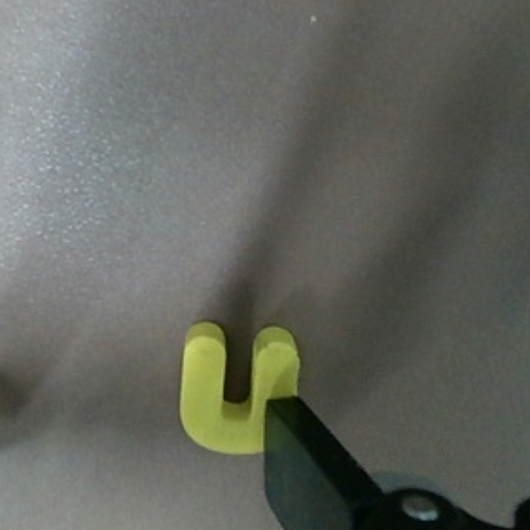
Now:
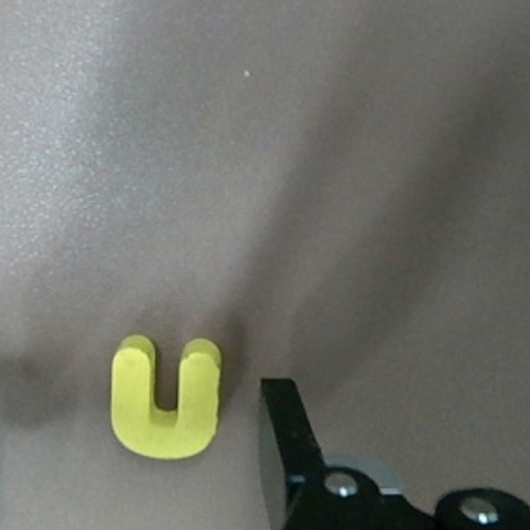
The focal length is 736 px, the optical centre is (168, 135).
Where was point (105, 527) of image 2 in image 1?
[168, 521]
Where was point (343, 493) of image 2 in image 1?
on the gripper
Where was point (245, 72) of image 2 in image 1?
[313, 21]
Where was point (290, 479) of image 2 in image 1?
on the gripper
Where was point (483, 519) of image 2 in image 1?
on the gripper
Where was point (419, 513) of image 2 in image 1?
on the gripper
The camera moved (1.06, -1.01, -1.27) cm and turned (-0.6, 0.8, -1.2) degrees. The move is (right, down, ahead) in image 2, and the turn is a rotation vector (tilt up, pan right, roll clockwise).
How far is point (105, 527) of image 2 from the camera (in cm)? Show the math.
Same point in image 1: (168, 521)
Lens distortion: small
Without the rotation = (168, 521) rotated by (0.6, -0.8, 1.2) degrees = (150, 511)
Parallax in x = 150 - 105 = 45 px
Pixels from centre = 150 - 168 = -18 px
Depth = (focal length · move right - pixels from centre · move ahead) / parallax = (736 · 1.06 - (-18) · (-1.27)) / 45 = (780.16 - 22.86) / 45 = 757.3 / 45 = 16.8 cm
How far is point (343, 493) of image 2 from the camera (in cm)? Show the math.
Same point in image 1: it moves with the camera, so can't triangulate
Depth ≈ 11.0 cm
